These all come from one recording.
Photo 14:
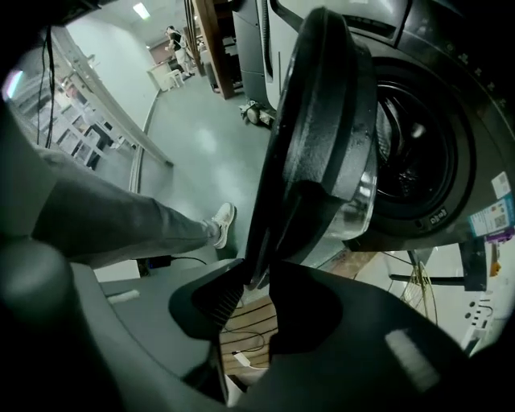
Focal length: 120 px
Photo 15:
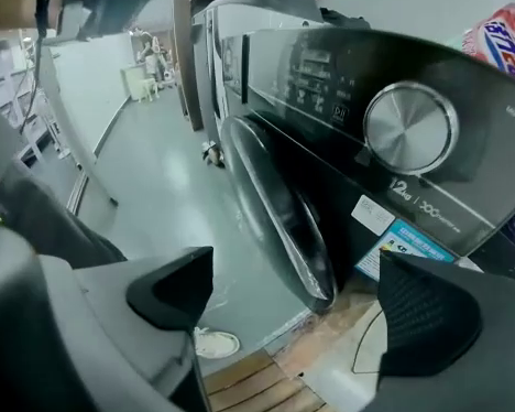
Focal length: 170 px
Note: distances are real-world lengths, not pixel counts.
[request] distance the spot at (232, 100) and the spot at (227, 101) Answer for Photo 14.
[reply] The straight-line distance between the spot at (232, 100) and the spot at (227, 101) is 6.1cm.
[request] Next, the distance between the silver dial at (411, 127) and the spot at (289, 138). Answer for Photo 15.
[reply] A string stretched from the silver dial at (411, 127) to the spot at (289, 138) would measure 15.6cm.
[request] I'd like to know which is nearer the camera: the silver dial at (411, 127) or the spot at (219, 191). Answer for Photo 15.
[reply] In the depth comparison of the silver dial at (411, 127) and the spot at (219, 191), the closer one is the silver dial at (411, 127).
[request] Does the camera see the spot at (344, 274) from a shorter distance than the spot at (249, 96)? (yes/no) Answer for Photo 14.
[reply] yes
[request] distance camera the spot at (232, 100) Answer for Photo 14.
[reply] By my estimate, the spot at (232, 100) is 119.0cm from the camera.
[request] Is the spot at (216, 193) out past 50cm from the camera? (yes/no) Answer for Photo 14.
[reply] yes
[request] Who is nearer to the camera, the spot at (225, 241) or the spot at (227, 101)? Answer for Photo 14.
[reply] For the spot at (225, 241) versus the spot at (227, 101), closer to the camera is the spot at (225, 241).
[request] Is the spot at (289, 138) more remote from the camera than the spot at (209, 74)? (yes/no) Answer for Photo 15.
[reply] no
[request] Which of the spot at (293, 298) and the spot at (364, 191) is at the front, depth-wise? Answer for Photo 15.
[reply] Of the spot at (293, 298) and the spot at (364, 191), the lower depth value goes to the spot at (364, 191).
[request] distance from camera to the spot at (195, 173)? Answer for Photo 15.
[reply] The distance from the camera to the spot at (195, 173) comes out to 127.6cm.
